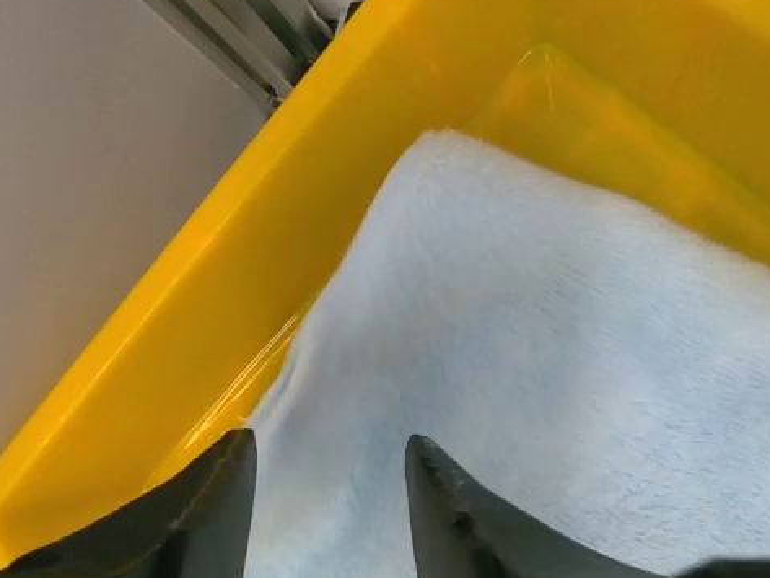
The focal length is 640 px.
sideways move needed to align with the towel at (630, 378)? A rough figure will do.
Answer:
Something like 0.08 m to the right.
